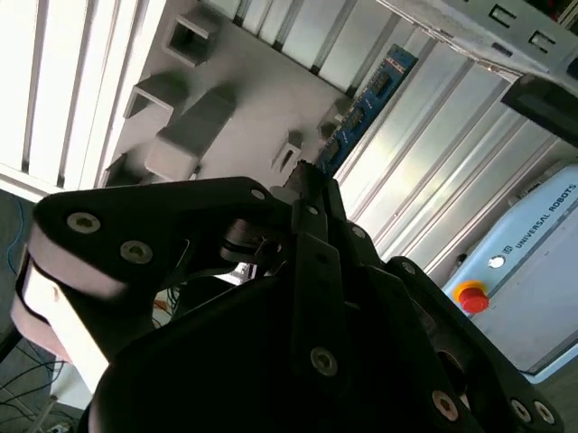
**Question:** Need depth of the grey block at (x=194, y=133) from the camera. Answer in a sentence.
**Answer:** The camera is 255 mm from the grey block at (x=194, y=133).

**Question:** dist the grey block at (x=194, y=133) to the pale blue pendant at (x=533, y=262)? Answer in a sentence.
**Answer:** It comes to 377 mm.

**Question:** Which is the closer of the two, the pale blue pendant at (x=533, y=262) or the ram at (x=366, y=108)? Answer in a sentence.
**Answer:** The ram is closer to the camera.

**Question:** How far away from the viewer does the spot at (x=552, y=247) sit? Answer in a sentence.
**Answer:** The camera is 379 mm from the spot at (x=552, y=247).

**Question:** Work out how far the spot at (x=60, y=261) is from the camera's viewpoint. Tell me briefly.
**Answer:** Roughly 70 mm.

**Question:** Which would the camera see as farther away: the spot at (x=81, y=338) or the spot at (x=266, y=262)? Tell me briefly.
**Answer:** The spot at (x=266, y=262).

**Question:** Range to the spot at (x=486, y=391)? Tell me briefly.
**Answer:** About 89 mm from the camera.

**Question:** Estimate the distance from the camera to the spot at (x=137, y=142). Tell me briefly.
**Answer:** 369 mm, roughly.

